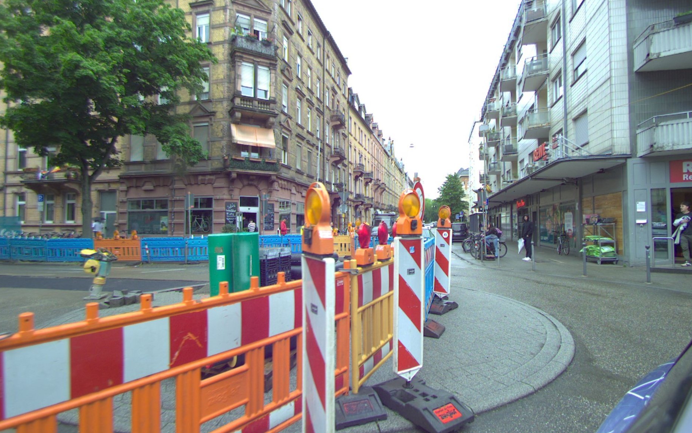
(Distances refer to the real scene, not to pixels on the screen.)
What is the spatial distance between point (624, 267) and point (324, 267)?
10.3m

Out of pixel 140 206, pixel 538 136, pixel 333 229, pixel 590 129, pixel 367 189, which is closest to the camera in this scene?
pixel 590 129

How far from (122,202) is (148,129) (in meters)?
8.98

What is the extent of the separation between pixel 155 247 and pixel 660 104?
63.4 feet

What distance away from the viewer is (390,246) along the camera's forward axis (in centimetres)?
983

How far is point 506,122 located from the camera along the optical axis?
94.5 ft

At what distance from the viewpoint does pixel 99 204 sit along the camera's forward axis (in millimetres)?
24515

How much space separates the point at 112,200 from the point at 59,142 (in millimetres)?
8835

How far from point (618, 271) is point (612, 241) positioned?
10.7 ft

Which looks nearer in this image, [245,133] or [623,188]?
[623,188]

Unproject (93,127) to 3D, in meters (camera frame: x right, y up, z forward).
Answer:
(-12.06, 4.08, 17.48)

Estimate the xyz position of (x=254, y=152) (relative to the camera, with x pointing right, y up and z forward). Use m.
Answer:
(-5.89, 3.93, 23.47)

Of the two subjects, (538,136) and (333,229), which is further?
(333,229)

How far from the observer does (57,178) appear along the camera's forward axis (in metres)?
23.8

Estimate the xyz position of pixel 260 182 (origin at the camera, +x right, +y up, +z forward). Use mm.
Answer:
(-5322, 2046, 22953)

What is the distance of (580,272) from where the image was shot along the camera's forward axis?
443 inches

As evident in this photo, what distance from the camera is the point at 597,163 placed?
13.2 metres

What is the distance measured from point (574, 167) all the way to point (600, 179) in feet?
3.89

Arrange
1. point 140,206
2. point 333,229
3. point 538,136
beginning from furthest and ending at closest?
point 333,229, point 140,206, point 538,136

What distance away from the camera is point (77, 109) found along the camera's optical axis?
16288mm

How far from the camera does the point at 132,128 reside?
51.1 ft

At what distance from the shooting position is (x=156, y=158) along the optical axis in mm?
23320

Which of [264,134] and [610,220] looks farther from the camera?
[264,134]
